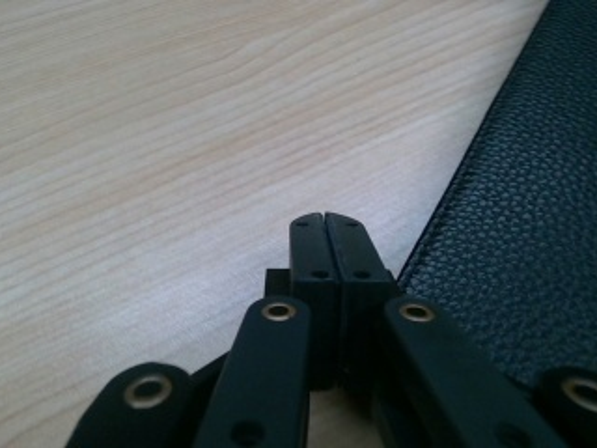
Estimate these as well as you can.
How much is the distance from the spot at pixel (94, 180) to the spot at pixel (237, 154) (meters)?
0.052 meters
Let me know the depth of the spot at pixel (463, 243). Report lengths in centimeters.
9.8 centimeters
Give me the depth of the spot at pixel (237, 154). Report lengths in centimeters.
14.4 centimeters
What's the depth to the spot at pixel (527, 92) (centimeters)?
13.2 centimeters
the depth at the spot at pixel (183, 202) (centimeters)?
13.4 centimeters
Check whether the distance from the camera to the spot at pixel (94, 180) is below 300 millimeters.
yes
